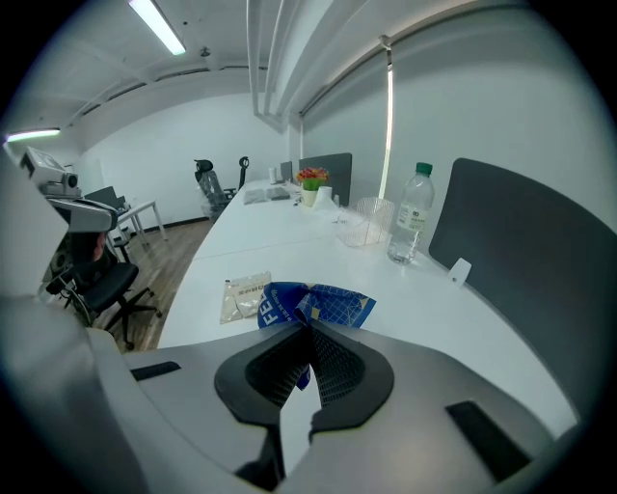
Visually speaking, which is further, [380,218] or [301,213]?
[301,213]

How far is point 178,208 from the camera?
7.911ft

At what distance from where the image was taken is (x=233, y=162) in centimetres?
239.5

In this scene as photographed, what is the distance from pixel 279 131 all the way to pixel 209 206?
6.894 feet

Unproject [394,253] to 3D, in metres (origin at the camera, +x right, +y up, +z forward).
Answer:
(0.198, -0.007, 0.309)

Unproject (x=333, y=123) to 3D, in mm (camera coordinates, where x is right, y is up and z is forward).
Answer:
(218, 1149, 1075)

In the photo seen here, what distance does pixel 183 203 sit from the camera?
2.400m

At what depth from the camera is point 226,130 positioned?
2055 mm

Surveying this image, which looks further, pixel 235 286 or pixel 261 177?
pixel 261 177

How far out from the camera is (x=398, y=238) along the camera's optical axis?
0.958 feet

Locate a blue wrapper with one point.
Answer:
(318, 304)

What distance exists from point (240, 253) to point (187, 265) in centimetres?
173.5

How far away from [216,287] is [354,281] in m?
0.264

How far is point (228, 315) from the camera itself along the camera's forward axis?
7.72 inches

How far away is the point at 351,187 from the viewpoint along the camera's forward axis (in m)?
1.050

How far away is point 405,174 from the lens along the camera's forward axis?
0.589 m

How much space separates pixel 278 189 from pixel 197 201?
253.4cm

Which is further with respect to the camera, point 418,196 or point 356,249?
point 356,249
